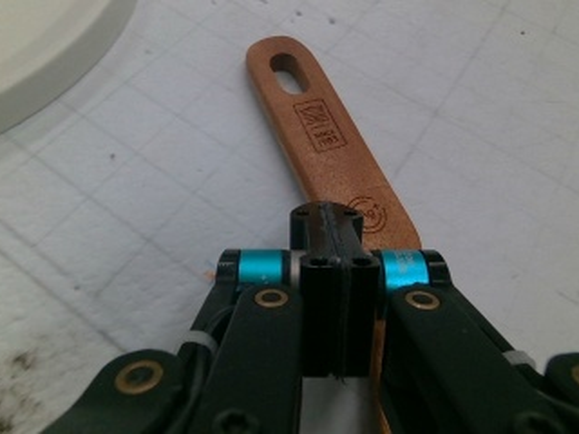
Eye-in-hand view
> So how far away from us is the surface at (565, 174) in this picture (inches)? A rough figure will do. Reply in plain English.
The camera sees the surface at (565, 174) at a depth of 5 inches.
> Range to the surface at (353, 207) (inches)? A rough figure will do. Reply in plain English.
In camera coordinates, the surface at (353, 207) has a depth of 4 inches.
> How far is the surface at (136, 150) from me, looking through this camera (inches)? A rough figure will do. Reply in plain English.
The camera depth at the surface at (136, 150) is 5 inches.
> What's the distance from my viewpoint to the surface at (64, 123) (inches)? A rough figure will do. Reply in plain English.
The camera depth at the surface at (64, 123) is 5 inches.
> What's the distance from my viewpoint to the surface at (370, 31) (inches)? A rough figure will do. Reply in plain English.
The surface at (370, 31) has a depth from the camera of 6 inches.
